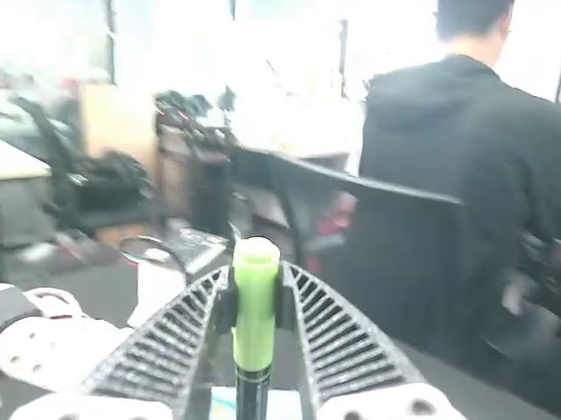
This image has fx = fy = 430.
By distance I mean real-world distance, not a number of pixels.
Question: Based on this photo, what's the distance between the spot at (73, 1) and the spot at (91, 167)?
Answer: approximately 3.7ft

Question: What's the straight distance from the spot at (237, 45) over to the spot at (296, 39)?
Answer: approximately 1.7ft

Question: nearer the camera? the spot at (3, 8) or the spot at (296, 39)
Answer: the spot at (3, 8)

Question: I want to know how far the spot at (237, 45) is from the camera.
Answer: approximately 10.1ft

Question: Between the spot at (454, 155) and the spot at (91, 167), how much farther out is the latter?
Answer: approximately 4.4ft

Question: what depth is the spot at (73, 1) at
Answer: approximately 8.2ft

Question: Along the viewing direction, how far away is the spot at (125, 73)?
Answer: approximately 9.1ft

